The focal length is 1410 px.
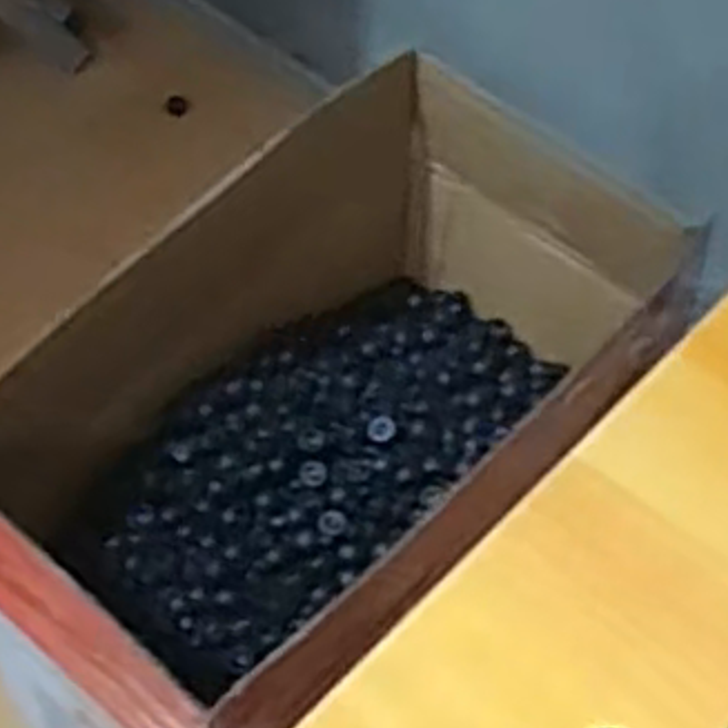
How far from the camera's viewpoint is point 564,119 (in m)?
0.980

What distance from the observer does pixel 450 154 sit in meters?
0.823

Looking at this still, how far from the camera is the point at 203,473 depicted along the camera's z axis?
2.527 feet

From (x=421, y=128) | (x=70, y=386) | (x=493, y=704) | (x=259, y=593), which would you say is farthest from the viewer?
(x=421, y=128)

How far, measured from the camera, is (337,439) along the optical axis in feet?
2.590

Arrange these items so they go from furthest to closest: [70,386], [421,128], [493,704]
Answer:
[421,128], [70,386], [493,704]

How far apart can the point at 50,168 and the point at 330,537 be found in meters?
0.502

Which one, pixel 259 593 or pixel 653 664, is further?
pixel 259 593

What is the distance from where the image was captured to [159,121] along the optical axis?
1172 mm

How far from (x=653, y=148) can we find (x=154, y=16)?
476mm

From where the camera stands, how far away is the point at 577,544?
395mm

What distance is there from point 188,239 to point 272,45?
49.6 centimetres

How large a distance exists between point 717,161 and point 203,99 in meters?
0.450

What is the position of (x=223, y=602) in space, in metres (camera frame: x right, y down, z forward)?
(-0.074, 0.126, 0.744)

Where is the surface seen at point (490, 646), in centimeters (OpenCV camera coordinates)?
(3.3, 7.5, 37.8)

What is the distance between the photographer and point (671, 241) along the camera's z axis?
750 millimetres

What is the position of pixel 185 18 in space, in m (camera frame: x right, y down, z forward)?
(-0.154, -0.298, 1.214)

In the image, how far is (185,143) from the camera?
1174mm

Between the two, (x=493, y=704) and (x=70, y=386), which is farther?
(x=70, y=386)

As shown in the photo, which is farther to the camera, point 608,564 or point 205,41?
point 205,41

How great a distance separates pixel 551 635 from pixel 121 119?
0.865 meters

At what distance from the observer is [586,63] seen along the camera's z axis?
953 millimetres

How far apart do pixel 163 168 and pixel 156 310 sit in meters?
0.480
